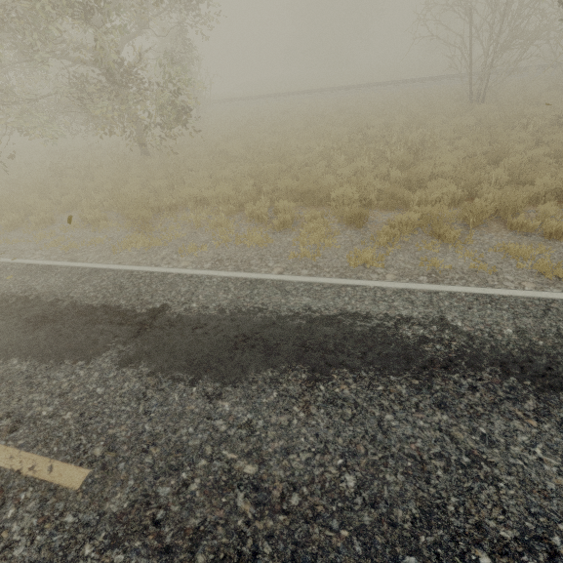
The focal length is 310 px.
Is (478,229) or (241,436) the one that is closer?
(241,436)

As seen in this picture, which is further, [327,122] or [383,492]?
[327,122]

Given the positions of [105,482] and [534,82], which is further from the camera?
[534,82]

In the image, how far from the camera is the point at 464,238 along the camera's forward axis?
633 centimetres

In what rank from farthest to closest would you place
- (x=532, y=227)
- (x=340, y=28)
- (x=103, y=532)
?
1. (x=340, y=28)
2. (x=532, y=227)
3. (x=103, y=532)

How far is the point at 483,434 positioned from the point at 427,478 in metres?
0.72

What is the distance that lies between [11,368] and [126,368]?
5.46 feet

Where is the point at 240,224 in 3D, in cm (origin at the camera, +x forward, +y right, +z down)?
(782, -104, -142)

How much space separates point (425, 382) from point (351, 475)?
52.3 inches

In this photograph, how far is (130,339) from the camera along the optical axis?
14.3ft

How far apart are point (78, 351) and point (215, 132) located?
16516 millimetres

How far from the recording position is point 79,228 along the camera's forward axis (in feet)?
28.2

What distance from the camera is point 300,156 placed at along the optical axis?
11.3 meters

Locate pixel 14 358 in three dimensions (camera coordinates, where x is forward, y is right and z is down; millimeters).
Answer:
(4191, -3734, 1077)

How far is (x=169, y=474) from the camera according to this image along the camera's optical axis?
110 inches

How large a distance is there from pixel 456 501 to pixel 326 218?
6158mm

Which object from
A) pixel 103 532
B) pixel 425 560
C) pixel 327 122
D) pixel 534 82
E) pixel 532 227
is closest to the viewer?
pixel 425 560

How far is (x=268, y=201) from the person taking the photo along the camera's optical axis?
872 centimetres

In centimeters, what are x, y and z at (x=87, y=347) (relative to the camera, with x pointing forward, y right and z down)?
(426, -273, 93)

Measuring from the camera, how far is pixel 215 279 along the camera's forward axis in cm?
558

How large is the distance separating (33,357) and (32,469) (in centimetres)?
180

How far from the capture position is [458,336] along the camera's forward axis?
13.1 ft
